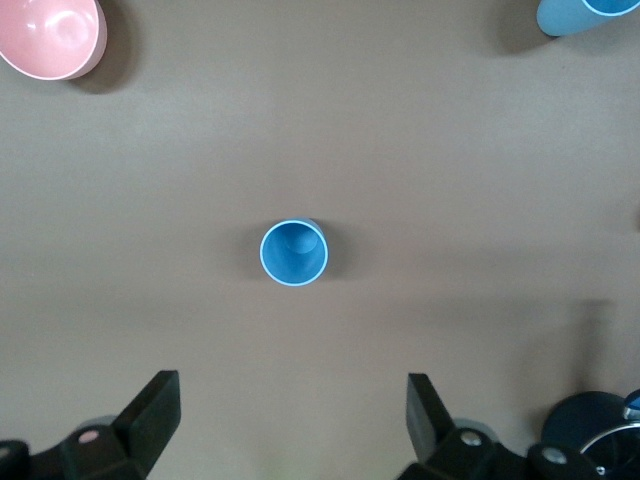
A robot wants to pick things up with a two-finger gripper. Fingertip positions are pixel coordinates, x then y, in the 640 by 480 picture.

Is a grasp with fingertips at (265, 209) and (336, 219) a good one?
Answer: No

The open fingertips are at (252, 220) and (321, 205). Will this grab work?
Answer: No

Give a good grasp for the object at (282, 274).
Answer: [[261, 236], [328, 263]]

